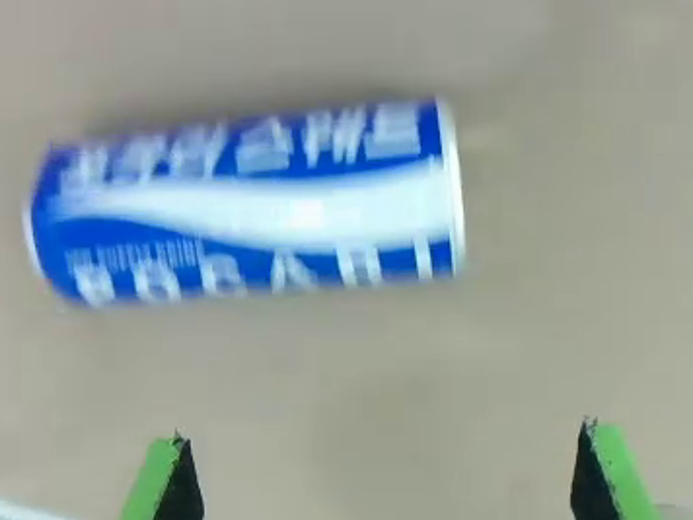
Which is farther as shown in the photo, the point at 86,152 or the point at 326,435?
the point at 326,435

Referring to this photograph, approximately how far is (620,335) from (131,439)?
0.715ft

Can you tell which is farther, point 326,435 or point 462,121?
point 326,435

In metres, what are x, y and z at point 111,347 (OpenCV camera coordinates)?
(-0.100, 0.038, 0.289)

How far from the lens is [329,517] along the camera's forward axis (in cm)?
31.9

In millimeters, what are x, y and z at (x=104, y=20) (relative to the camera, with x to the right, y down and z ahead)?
(-86, -84, 230)

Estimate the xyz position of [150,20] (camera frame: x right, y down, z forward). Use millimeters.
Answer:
(-68, -82, 229)

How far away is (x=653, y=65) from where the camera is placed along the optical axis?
22.1 cm

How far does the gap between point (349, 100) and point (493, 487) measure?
7.22 inches

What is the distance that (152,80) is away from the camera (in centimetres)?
23.9

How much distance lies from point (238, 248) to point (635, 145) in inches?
5.57

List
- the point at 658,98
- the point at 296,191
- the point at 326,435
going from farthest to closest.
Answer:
the point at 326,435 > the point at 658,98 > the point at 296,191

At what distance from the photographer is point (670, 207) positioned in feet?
0.79

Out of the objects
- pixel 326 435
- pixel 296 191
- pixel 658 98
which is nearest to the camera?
pixel 296 191

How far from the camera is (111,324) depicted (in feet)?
0.93

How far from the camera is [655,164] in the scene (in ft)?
0.77

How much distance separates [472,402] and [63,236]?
0.17m

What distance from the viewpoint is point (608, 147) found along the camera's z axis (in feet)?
0.77

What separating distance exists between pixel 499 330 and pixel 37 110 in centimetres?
19.6

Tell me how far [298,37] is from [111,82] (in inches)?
2.77

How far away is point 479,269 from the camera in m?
0.26

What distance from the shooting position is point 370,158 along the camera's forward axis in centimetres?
19.8
